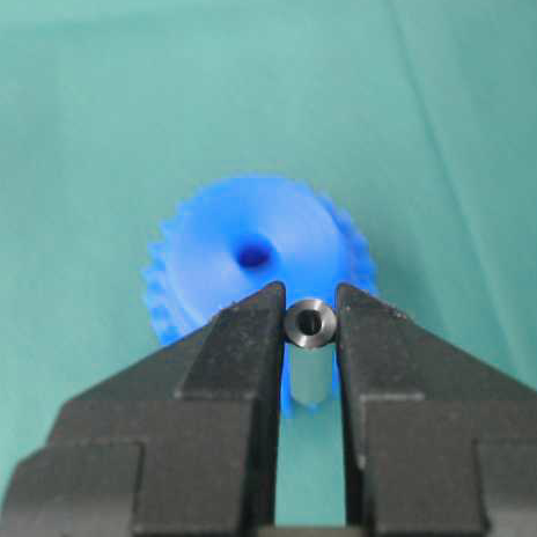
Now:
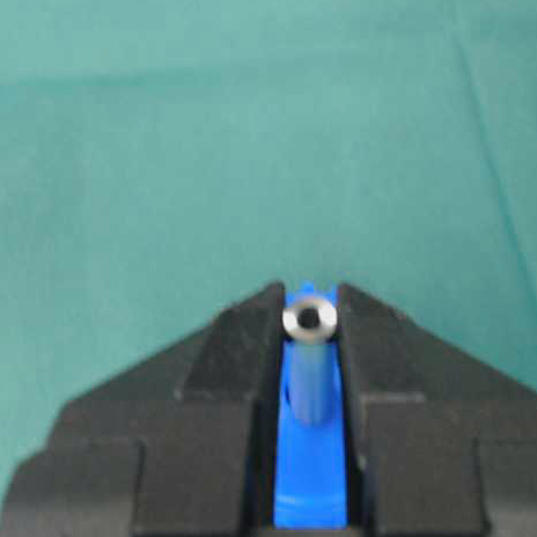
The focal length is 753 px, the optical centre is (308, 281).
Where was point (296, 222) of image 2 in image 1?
[247, 146]
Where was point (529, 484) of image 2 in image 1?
on the gripper
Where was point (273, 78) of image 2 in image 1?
[227, 24]
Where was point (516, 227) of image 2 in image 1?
[441, 147]
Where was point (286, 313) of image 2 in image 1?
moved
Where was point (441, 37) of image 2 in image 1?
out of view
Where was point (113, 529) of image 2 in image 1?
on the gripper
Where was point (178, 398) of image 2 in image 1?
on the gripper
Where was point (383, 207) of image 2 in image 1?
[324, 132]
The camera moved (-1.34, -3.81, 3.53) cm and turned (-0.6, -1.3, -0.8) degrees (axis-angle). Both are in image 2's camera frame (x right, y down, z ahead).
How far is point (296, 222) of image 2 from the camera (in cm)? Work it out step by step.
In image 1: (247, 146)
Lens distortion: small
Corrected for the turn = (247, 146) rotated by (0.6, 1.3, 0.8) degrees = (266, 137)
Shift in y = 137 − 222 = -85 px
Pixels from centre = 137 − 281 = -144 px
Depth = (focal length × move down − pixels from centre × move ahead) ÷ shift = (753 × (-3.81) − (-144) × 3.53) ÷ (-85) = (-2868.93 − (-508.32)) ÷ (-85) = -2360.61 ÷ (-85) = 27.8 cm
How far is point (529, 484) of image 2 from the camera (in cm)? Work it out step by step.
In image 1: it moves with the camera, so can't triangulate
Depth by eye ≈ 8.0 cm
